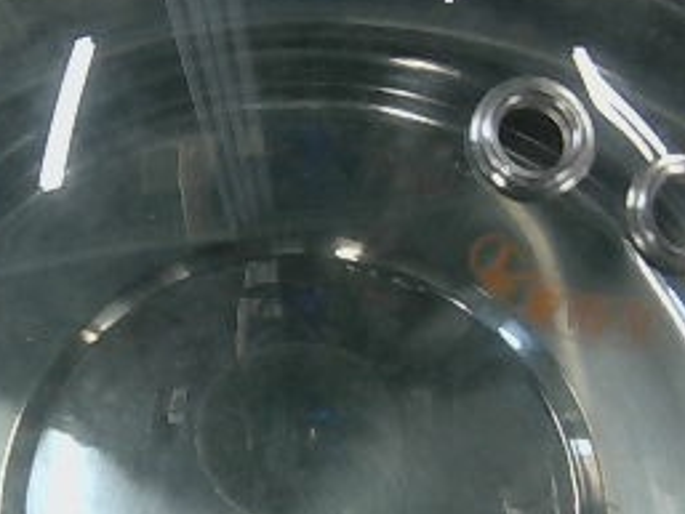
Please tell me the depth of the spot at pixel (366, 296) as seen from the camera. About 26.5 centimetres from the camera.
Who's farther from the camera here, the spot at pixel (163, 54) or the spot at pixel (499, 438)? The spot at pixel (499, 438).
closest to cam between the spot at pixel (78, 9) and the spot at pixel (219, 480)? The spot at pixel (78, 9) is closer to the camera.
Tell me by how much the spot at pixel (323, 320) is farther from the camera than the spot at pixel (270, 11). 7.5 centimetres, approximately.
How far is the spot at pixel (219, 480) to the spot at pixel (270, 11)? Close to 11.6 centimetres.
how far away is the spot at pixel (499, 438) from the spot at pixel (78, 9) Roughly 13.5 centimetres.
